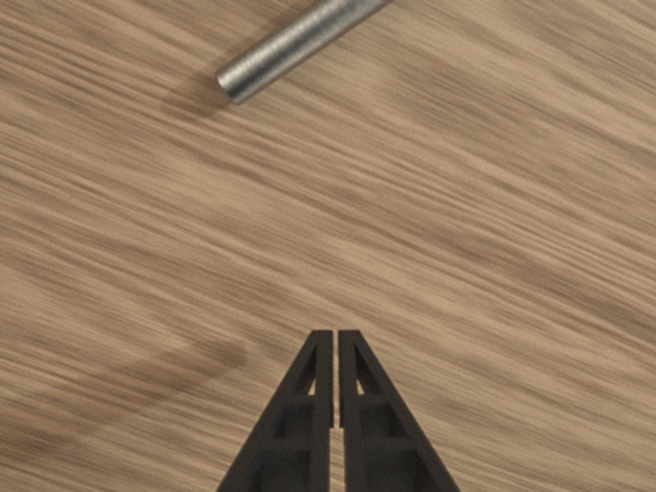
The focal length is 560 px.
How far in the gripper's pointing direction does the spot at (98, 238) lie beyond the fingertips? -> roughly 1.4 cm
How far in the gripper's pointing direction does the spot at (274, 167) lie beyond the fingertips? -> roughly 1.4 cm
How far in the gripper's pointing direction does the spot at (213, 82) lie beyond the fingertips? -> roughly 1.4 cm
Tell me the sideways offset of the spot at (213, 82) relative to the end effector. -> left 2.4 cm
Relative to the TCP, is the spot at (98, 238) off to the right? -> no
